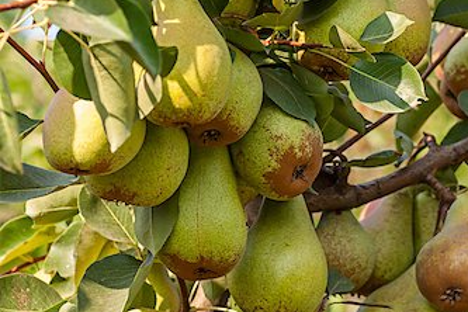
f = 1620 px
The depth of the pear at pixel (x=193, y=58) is 116 cm.
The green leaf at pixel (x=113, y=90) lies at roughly 110 cm from the camera.
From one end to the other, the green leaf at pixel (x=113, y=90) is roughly 7 cm.
